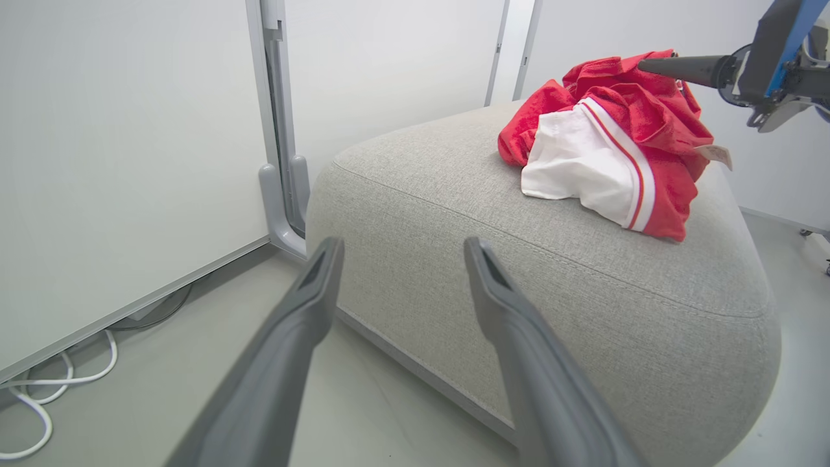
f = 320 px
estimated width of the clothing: 18.2 centimetres
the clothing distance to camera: 30.2 centimetres
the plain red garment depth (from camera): 27.6 centimetres
